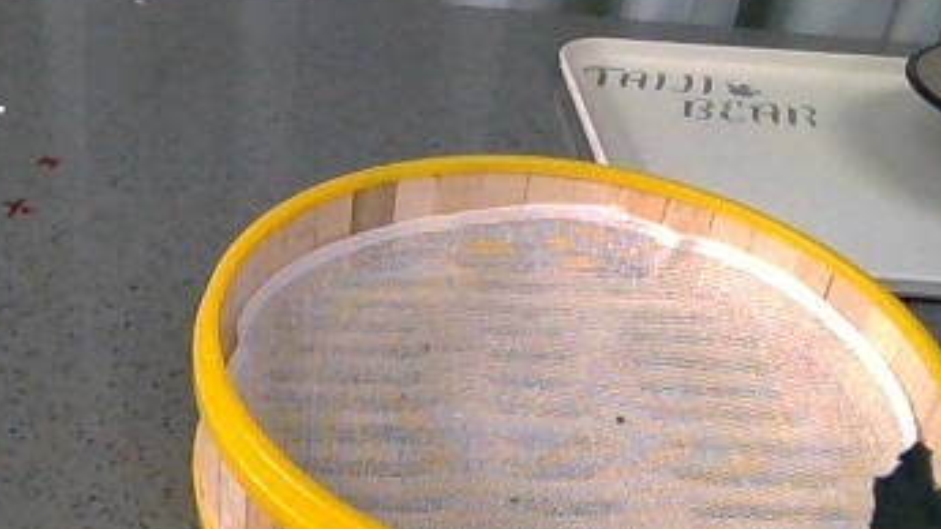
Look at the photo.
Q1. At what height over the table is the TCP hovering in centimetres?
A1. The tips are 17.4 centimetres up.

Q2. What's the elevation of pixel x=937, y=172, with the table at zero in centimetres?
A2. It's 0.0 centimetres up.

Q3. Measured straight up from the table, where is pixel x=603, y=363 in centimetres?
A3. Its height is 2.9 centimetres.

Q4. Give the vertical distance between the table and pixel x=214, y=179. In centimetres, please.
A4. It's 0.0 centimetres up.

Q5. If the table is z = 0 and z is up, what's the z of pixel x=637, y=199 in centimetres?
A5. It's 5.9 centimetres up.

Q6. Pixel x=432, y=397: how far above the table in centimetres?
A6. It's 2.8 centimetres up.

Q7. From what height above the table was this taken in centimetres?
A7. It's 24.7 centimetres up.

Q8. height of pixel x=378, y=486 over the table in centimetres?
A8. It's 2.9 centimetres up.

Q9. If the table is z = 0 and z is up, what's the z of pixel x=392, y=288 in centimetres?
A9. It's 3.3 centimetres up.

